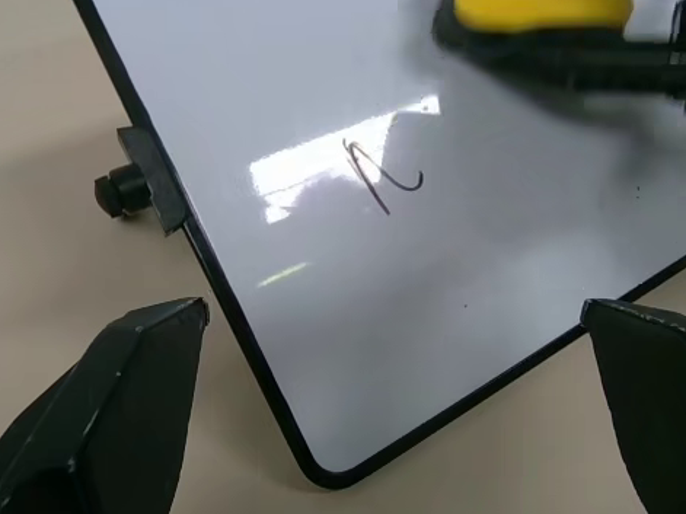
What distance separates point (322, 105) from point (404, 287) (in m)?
0.059

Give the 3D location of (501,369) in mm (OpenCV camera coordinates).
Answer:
(49, 35, 175)

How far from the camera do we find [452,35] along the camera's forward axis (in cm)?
18.3

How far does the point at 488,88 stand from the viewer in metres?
0.190

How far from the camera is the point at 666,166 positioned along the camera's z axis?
0.679 feet

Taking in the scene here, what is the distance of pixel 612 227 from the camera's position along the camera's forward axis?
0.646ft

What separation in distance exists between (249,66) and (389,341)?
0.089 metres

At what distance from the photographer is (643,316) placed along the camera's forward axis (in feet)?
0.284

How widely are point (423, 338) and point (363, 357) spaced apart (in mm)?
19

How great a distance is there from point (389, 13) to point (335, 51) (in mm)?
24

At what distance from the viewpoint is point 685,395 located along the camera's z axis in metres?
0.074

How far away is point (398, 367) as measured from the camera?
16.6 cm

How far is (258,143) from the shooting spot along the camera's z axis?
0.165 metres

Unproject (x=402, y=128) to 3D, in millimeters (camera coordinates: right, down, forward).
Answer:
(19, -40, 179)

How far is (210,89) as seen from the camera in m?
0.162

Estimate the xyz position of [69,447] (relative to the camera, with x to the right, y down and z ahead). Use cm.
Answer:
(-2.9, 2.0, 6.0)

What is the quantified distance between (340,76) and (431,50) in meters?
0.034

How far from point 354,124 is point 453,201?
3.9 centimetres
